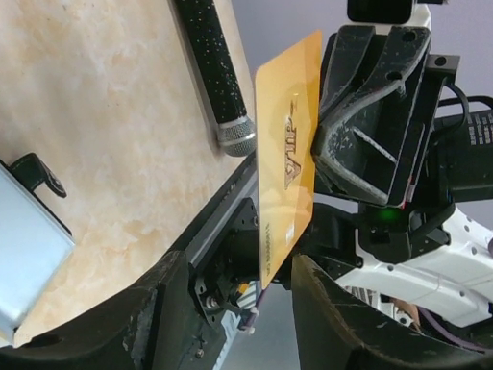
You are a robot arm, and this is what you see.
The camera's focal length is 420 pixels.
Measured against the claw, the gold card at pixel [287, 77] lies right.
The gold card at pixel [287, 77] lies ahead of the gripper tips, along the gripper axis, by 2 in.
